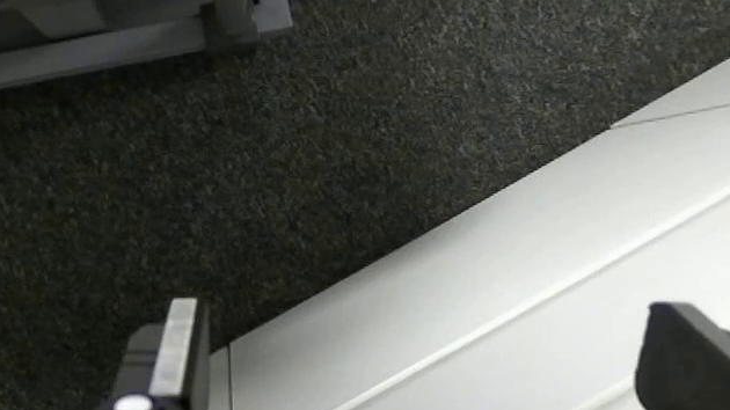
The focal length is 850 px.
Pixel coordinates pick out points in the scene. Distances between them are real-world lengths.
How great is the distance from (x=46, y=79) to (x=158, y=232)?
10.58 inches

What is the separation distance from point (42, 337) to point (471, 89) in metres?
0.735

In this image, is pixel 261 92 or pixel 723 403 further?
pixel 261 92

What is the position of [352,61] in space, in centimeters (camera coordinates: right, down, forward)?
(-2.0, -21.1, 126.7)

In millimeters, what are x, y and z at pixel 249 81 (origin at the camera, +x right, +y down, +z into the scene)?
(-171, -182, 1247)

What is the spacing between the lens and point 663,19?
4.396 ft

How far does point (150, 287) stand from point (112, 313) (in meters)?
0.067

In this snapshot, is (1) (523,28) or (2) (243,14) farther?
(1) (523,28)

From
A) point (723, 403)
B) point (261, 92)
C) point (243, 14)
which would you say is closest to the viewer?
point (723, 403)

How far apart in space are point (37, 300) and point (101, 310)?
0.310ft

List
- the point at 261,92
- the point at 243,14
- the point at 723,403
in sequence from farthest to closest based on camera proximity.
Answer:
the point at 261,92, the point at 243,14, the point at 723,403

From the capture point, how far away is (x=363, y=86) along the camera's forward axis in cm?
127.0

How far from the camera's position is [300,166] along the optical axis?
1.258 m

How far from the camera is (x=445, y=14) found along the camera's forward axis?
1286 mm

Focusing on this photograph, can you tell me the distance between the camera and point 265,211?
125.2cm

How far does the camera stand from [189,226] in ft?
4.057

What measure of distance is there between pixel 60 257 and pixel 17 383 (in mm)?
199

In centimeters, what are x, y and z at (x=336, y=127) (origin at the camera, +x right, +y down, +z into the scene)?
(-4.4, -11.4, 126.5)

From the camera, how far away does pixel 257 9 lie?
46.90 inches

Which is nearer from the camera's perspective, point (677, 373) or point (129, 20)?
point (677, 373)

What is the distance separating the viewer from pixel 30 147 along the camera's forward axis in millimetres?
1205

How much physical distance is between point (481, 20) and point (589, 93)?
0.197 meters

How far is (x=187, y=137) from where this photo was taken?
1.236m
